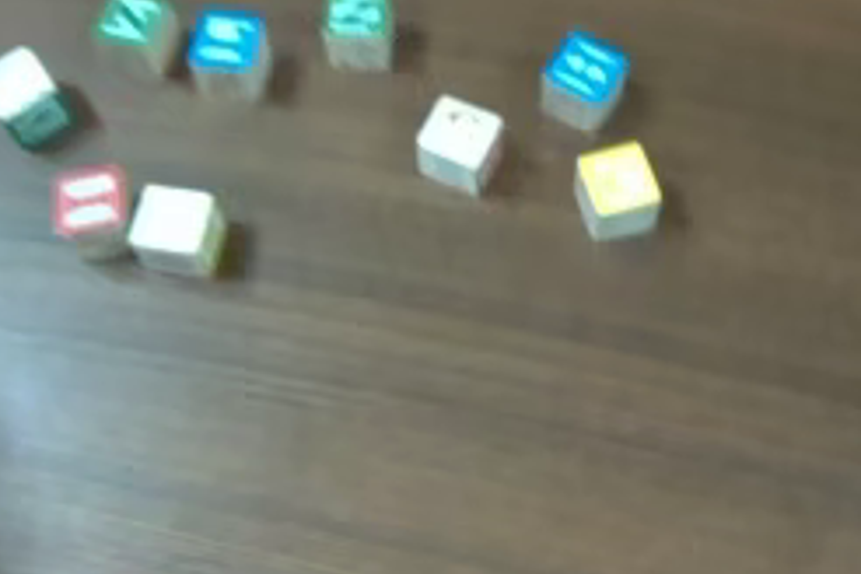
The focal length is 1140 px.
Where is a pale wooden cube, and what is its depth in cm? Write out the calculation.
Pixel: (176, 232)
Opposite edges: (131, 225), (225, 236)
Span in pixels = √((225 - 131)² + (236 - 225)²) = 95 px
True span ≈ 4.1 cm
Depth = focal length · true span / span in pixels = 1140 · 4.1 / 95 = 49.2 cm
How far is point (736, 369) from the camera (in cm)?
49.0
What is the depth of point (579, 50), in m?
0.538
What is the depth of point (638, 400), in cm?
48.5
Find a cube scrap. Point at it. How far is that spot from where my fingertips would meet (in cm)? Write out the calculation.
Where the fingertips would meet: at (455, 558), depth ≈ 9.5 cm
Cube scrap: at (621, 197), depth ≈ 50.1 cm
Ahead = object depth - fingertip depth = 50.1 - 9.5 = 40.6 cm
Right of the fingertips ≈ 7.2 cm
Down from the fingertips ≈ -1.0 cm
Distance = √(ahead² + right² + down²) = √(40.6² + 7.2² + (-1.0)²) = 41.2 cm
